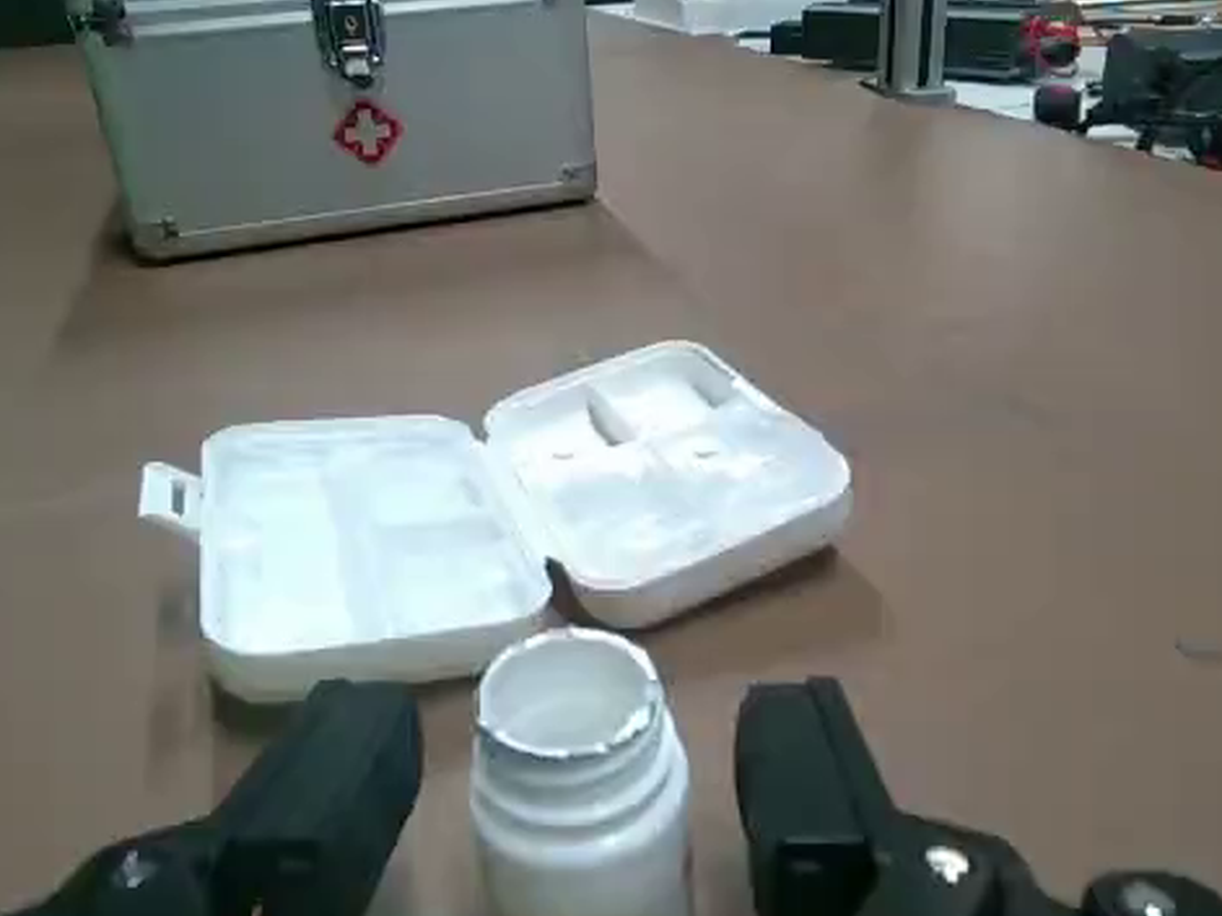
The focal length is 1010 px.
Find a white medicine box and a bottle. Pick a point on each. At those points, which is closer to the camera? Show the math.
White medicine box: pixel (380, 546), depth ≈ 24.8 cm
Bottle: pixel (579, 764), depth ≈ 13.3 cm
Comparison: 13.3 < 24.8
Closer to the camera: bottle
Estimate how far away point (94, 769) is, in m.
0.21
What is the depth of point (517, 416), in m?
0.31
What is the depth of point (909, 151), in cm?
65.7
